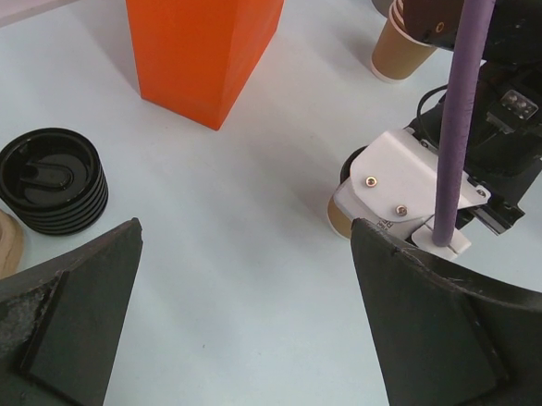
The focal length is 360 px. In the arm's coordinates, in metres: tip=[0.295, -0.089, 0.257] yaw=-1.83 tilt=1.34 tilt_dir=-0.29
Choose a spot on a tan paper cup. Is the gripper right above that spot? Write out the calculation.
Tan paper cup: at (399, 55)
Where the gripper would land: (217, 311)
Gap right in the image ≈ 0.232 m
Gap up in the image ≈ 0.325 m
Image right, in the arm's axes = (cos(yaw), sin(yaw)) = (cos(-1.83), sin(-1.83)) = (-0.256, -0.967)
Image up, in the arm's axes = (-sin(yaw), cos(yaw)) = (0.967, -0.256)
Move = gap right × image right + gap up × image up = 0.232 × (-0.256, -0.967) + 0.325 × (0.967, -0.256) = (0.255, -0.308) m
New position = tip + move = (0.295, -0.089) + (0.255, -0.308) = (0.550, -0.397) m
Distance to move = √(0.255² + (-0.308)²) = 0.400 m
Lined up (within 0.02 m)? 0.400 ≥ 0.02, so no
